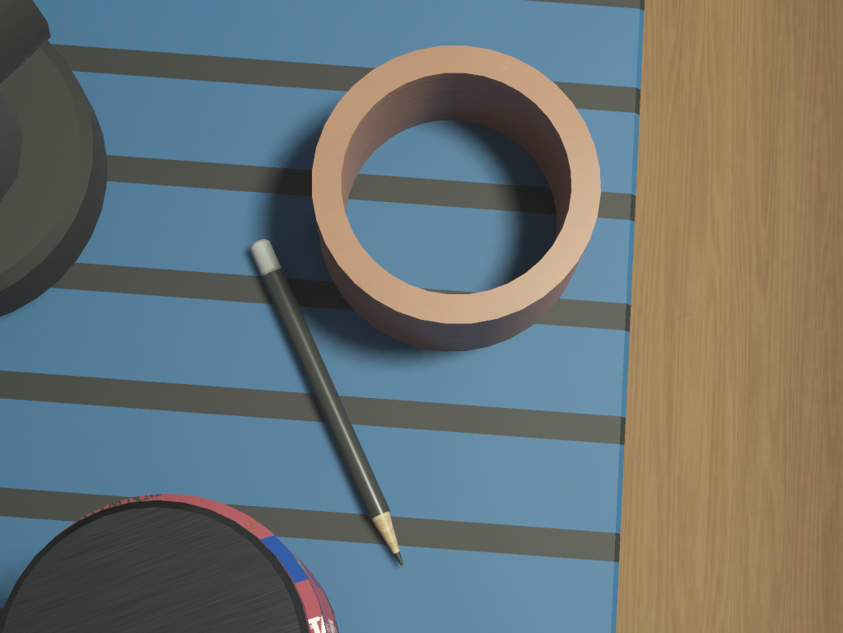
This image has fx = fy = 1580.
Q1. If you measured from the camera, would the pen at [324, 392] or the surface at [719, 238] be closer?
[a] the surface at [719, 238] [b] the pen at [324, 392]
A1. [b]

Q2. If you measured from the camera, would the surface at [551, 157] or the surface at [839, 294] be closer?
[a] the surface at [839, 294] [b] the surface at [551, 157]
A2. [b]

Q3. If you measured from the camera, would the surface at [202, 465] or the surface at [96, 526] be closer?
[a] the surface at [202, 465] [b] the surface at [96, 526]
A3. [b]

Q4. Estimate the distance between the camera and the surface at [439, 539].
[a] 21 inches [b] 32 inches
A4. [a]

